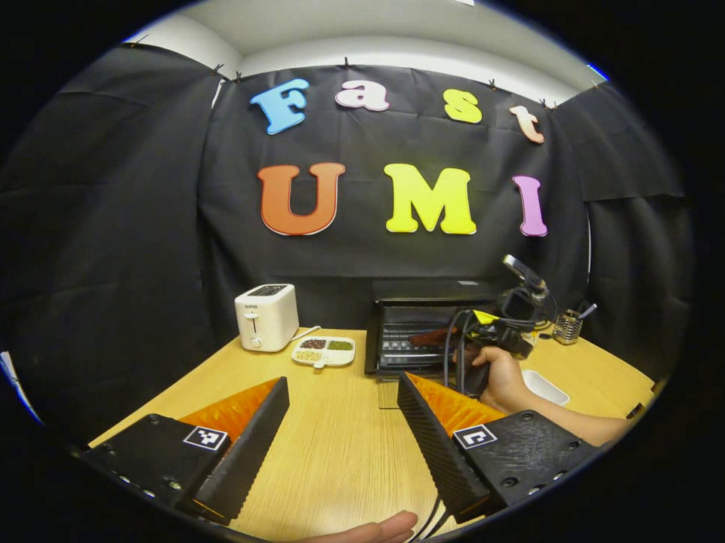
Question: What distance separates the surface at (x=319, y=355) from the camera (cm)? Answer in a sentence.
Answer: The distance between the lens and the surface at (x=319, y=355) is 54.9 cm.

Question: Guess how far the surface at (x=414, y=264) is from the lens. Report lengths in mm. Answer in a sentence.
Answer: The camera sees the surface at (x=414, y=264) at a depth of 854 mm.

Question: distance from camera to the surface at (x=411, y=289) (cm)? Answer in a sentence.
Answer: The surface at (x=411, y=289) is at a depth of 54.4 cm.

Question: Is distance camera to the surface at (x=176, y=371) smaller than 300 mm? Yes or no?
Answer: no

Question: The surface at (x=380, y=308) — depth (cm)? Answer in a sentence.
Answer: The surface at (x=380, y=308) lies at roughly 45.2 cm from the camera.

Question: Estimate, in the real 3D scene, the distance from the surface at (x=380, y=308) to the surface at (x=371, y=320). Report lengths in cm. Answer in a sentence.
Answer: The straight-line distance between the surface at (x=380, y=308) and the surface at (x=371, y=320) is 3.2 cm.

